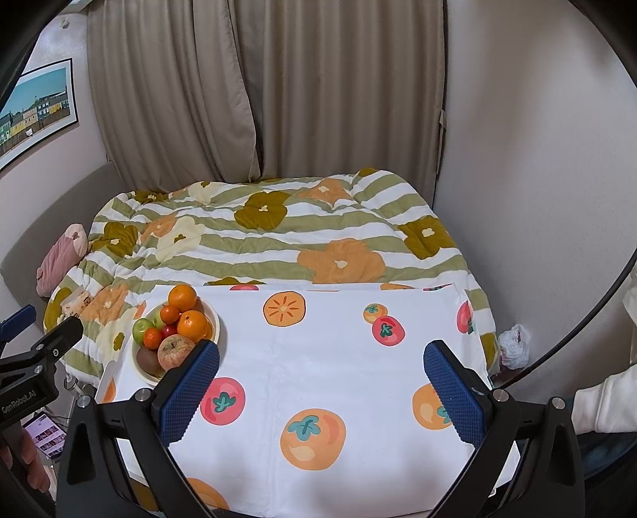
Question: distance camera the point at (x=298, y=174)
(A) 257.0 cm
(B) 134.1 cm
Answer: (B) 134.1 cm

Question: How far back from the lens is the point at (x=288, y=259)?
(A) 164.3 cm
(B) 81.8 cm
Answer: (B) 81.8 cm

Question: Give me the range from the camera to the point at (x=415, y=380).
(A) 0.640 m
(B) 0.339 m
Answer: (B) 0.339 m

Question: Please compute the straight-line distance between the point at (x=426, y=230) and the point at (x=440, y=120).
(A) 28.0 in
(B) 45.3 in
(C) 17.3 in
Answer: (A) 28.0 in

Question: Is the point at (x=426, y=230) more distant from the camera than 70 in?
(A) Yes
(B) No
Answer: (B) No

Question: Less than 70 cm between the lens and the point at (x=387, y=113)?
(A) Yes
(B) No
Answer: (B) No

